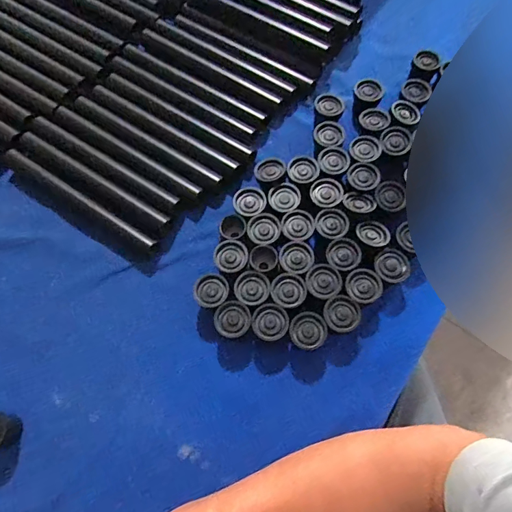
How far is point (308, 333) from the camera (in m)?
0.365
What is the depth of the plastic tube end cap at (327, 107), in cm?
47.1
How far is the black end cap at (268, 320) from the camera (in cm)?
38.3
